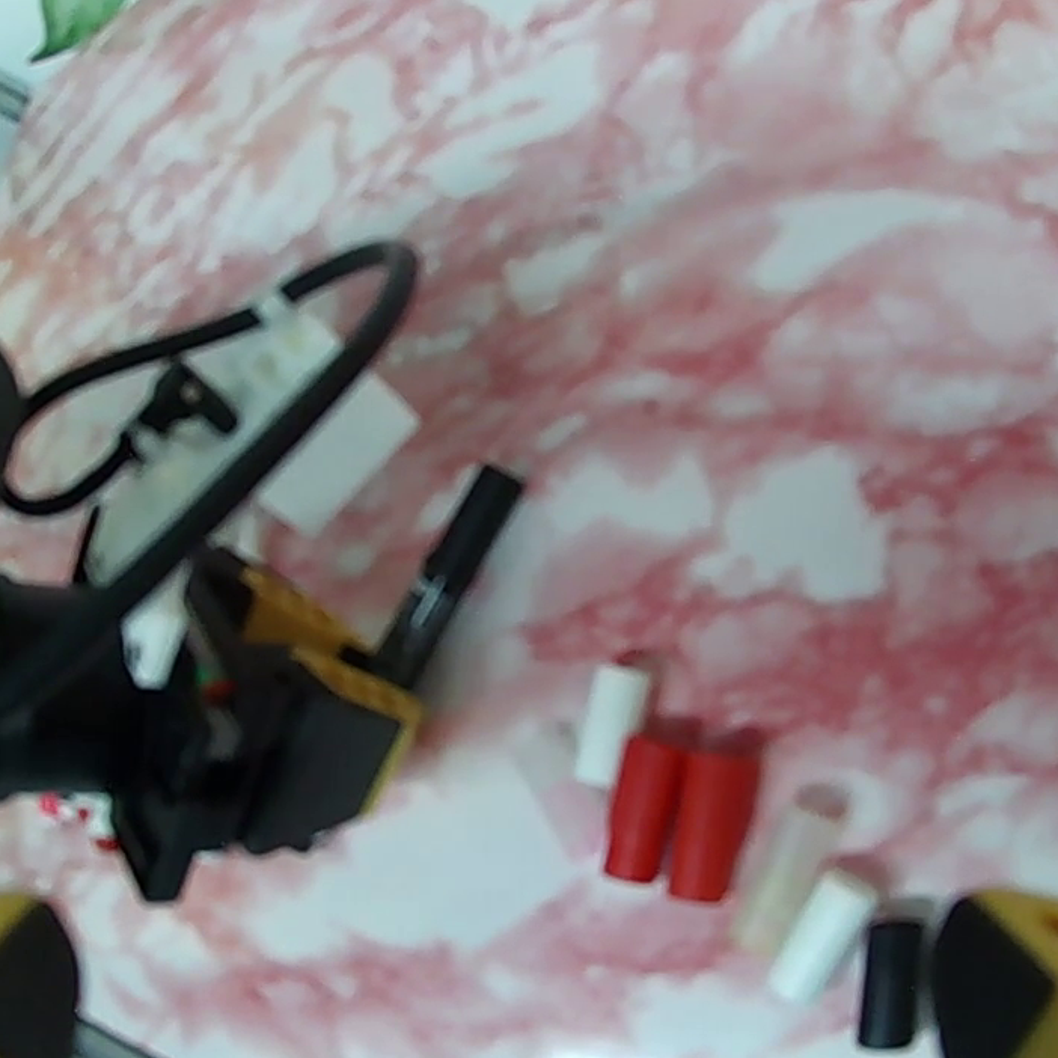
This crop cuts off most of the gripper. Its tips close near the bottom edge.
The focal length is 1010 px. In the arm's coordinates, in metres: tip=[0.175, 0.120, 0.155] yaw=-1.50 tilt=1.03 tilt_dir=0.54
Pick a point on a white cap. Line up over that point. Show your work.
White cap: pixel (841, 905)
Going straight down, the gripper lands at: (920, 900)
Offset right in the picture ≈ -0.016 m
Offset up in the picture ≈ 0.001 m
Picture right, in the arm's axes = (cos(yaw), sin(yaw)) = (cos(-1.50), sin(-1.50)) = (0.071, -0.997)
Picture up, in the arm's axes = (-sin(yaw), cos(yaw)) = (0.997, 0.071)
Move = offset right · picture right + offset up · picture up = -0.016 · (0.071, -0.997) + 0.001 · (0.997, 0.071) = (0.000, 0.016) m
Goal = tip + move = (0.175, 0.120) + (0.000, 0.016) = (0.175, 0.136) m
Distance to move = √(0.000² + 0.016²) = 0.016 m
Lined up already (within 0.02 m)? 0.016 < 0.02, so yes
